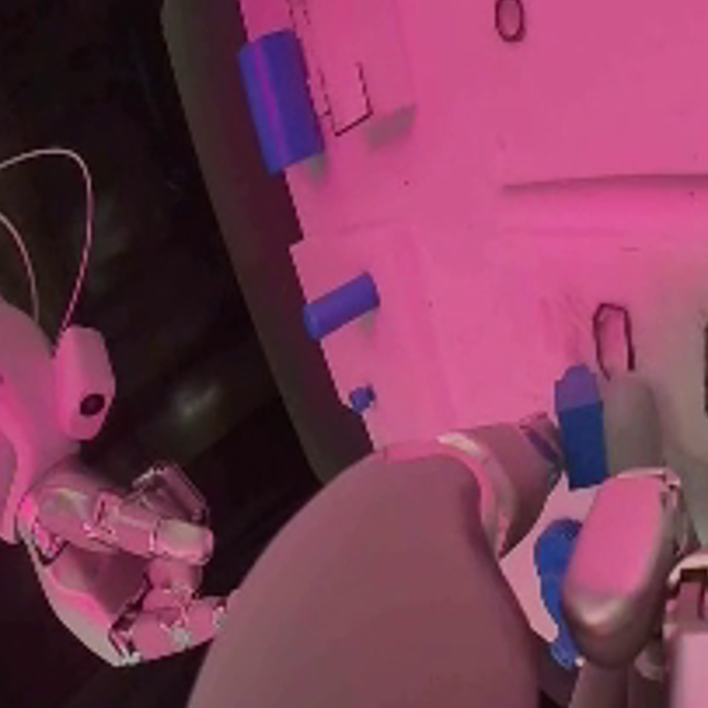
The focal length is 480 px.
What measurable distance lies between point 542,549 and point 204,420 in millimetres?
1150

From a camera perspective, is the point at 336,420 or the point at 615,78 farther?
the point at 336,420

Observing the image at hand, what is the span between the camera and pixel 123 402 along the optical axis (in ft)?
3.787

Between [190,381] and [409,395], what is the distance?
104.4 cm

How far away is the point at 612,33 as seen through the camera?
9.8cm

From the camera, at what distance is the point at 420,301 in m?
0.232

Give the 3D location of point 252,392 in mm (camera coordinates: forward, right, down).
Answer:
(1275, -265, 72)

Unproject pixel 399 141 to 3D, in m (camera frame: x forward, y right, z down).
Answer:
(0.207, 0.016, -0.074)

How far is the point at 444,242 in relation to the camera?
0.661ft

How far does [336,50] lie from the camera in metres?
0.195

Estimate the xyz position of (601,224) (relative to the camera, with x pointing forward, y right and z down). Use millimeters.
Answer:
(126, 69, -33)

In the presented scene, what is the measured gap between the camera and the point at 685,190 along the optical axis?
99 millimetres

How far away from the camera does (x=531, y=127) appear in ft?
0.431

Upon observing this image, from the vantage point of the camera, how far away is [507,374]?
7.46 inches

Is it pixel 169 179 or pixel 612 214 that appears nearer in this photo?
pixel 612 214

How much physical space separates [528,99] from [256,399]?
1205 mm

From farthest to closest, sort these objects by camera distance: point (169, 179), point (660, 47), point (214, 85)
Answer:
point (169, 179) → point (214, 85) → point (660, 47)

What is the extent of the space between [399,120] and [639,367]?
0.132 m

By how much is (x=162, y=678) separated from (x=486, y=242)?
3.166ft

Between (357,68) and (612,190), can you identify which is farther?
(357,68)

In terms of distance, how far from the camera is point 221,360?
122.7 centimetres

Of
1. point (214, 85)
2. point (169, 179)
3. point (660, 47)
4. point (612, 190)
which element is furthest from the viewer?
point (169, 179)

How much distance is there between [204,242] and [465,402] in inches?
40.57
